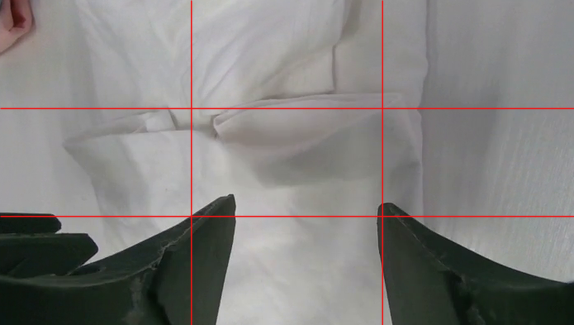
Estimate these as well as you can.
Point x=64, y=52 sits 12 in from the camera.
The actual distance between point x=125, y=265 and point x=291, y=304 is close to 6 in.
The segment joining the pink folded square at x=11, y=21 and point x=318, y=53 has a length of 11 in.
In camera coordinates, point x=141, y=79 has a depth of 10 in.
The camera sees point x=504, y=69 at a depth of 5 in.
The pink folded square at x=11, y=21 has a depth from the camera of 12 in.
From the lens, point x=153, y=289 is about 3 in away.
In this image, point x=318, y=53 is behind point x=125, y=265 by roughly 4 in.
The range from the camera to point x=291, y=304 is 9 in.
